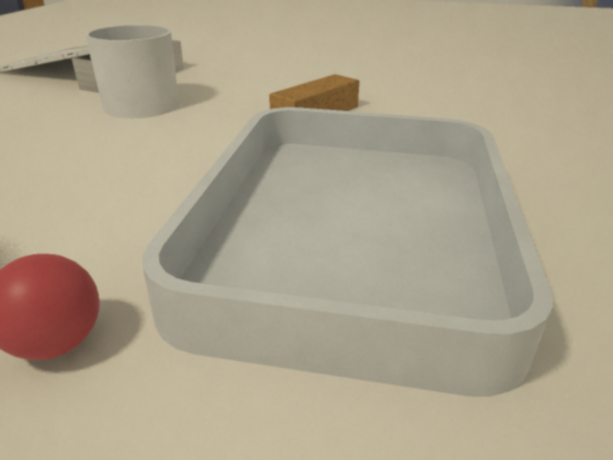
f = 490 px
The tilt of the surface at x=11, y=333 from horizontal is 77°.
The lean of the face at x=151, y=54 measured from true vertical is 1°.
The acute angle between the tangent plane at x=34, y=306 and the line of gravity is 40°.
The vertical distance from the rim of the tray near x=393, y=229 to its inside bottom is 2.5 cm.
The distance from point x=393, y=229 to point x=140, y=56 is 26.1 cm.
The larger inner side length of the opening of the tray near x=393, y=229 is 19.5 cm.
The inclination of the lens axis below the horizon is 33°.
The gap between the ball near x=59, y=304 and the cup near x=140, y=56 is 24.3 cm.
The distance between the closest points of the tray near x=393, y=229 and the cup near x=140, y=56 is 12.2 cm.
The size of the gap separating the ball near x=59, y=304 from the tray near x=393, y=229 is 1.8 cm.
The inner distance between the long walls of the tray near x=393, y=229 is 14.5 cm.
